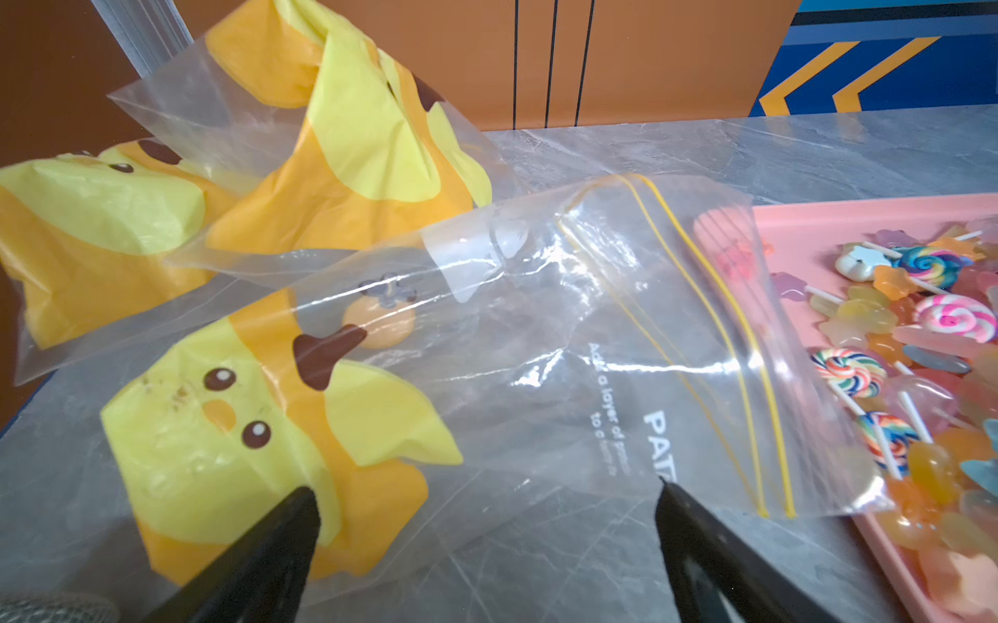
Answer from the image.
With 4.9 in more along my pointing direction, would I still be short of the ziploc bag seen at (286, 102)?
no
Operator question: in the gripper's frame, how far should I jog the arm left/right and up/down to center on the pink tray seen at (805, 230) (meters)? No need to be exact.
Aligning the claw with the pink tray seen at (805, 230) in the tool frame takes 0.23 m right and 0.02 m up.
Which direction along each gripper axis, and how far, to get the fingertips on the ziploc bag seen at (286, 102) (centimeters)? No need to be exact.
Move 7 cm left, 9 cm up and 8 cm forward.
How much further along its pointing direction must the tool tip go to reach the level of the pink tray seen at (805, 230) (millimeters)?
185 mm more.
